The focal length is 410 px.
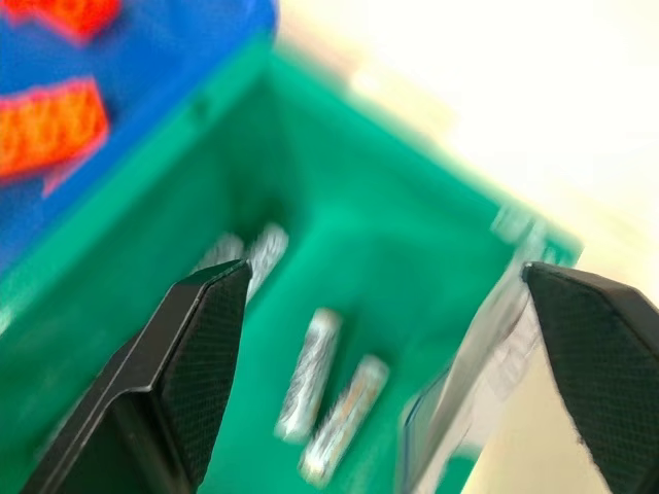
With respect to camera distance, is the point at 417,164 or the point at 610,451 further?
the point at 417,164

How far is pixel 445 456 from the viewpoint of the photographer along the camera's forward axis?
0.099 metres

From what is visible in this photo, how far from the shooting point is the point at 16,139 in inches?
6.72

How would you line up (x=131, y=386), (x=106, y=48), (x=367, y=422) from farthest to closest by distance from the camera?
(x=106, y=48)
(x=367, y=422)
(x=131, y=386)

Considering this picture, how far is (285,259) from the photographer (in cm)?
18.9

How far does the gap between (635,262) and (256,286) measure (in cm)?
20.6

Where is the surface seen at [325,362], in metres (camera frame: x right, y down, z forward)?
(0.000, 0.049, 0.171)

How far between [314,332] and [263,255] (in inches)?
1.63

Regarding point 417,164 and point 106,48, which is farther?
point 106,48

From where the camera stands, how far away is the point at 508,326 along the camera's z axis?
0.362 ft

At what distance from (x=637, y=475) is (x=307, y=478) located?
0.125m

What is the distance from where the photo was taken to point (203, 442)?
69 millimetres

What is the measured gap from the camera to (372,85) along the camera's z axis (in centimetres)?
23.7

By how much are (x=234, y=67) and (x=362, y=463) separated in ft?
0.506

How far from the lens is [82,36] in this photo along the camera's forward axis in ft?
0.652

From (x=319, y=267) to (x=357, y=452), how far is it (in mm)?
79

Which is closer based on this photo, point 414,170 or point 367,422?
point 414,170

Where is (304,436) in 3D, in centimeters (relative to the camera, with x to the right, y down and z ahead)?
(-0.9, 7.8, 16.5)

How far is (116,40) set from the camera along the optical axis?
20.4 centimetres

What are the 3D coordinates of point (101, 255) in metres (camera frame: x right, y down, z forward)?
(-0.065, 0.003, 0.117)

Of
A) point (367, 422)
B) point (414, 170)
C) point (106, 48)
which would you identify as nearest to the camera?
point (414, 170)

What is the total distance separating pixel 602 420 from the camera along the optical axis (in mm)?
71

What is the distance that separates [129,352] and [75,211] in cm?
7.1
